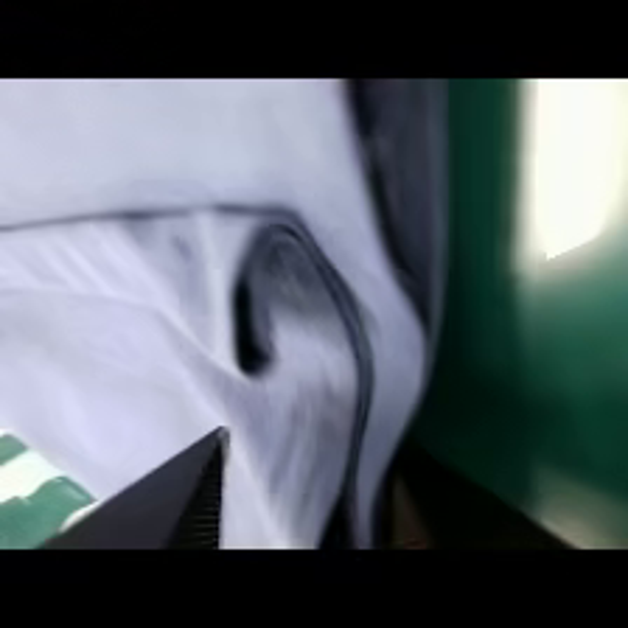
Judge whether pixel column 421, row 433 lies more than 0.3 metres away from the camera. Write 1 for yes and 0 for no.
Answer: 0
